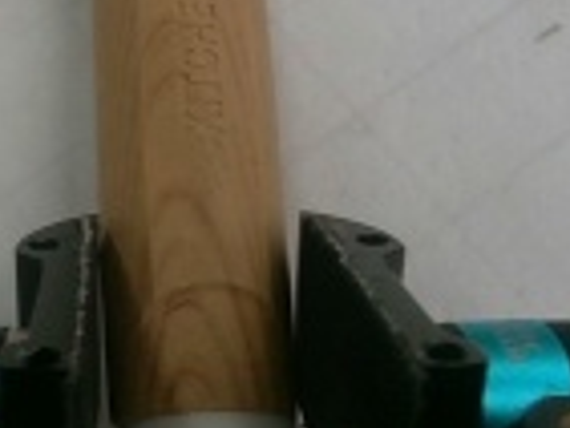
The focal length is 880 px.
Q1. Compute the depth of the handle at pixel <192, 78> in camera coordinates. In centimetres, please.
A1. 9.3 centimetres

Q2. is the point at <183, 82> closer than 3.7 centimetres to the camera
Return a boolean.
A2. false

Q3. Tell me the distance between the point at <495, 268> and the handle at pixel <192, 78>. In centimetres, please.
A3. 5.2 centimetres

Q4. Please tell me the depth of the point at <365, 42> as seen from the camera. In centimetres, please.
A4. 13.3 centimetres

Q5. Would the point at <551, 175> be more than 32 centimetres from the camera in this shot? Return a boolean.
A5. false

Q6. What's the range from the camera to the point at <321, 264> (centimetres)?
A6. 8.8 centimetres

